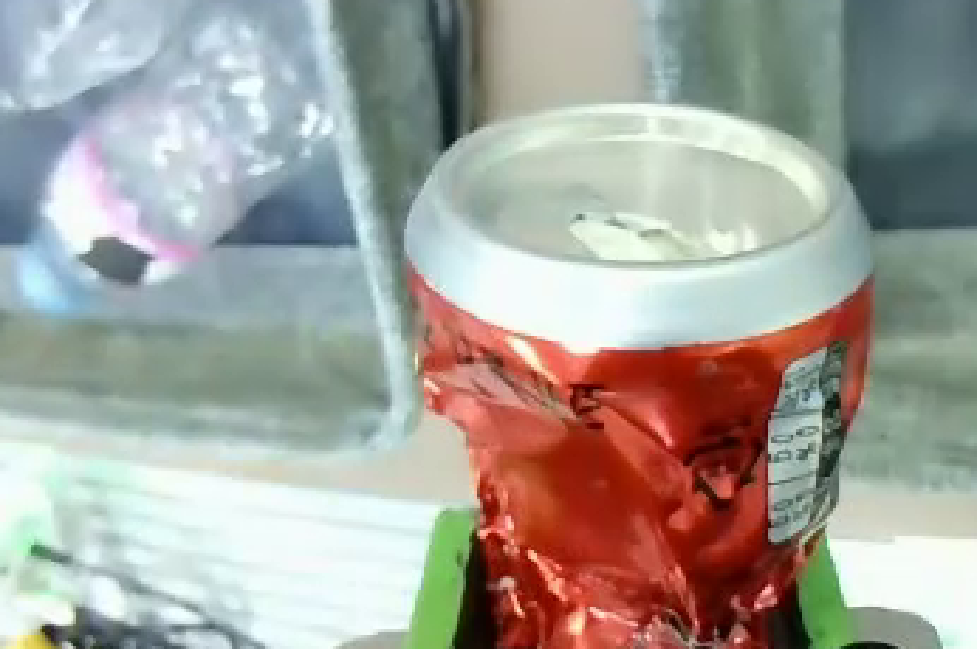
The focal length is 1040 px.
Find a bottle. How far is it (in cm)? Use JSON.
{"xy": [224, 117], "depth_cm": 28.1}
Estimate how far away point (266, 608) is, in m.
0.731
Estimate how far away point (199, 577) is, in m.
0.733
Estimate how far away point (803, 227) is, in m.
0.109
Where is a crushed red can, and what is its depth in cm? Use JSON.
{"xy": [645, 275], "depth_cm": 9.8}
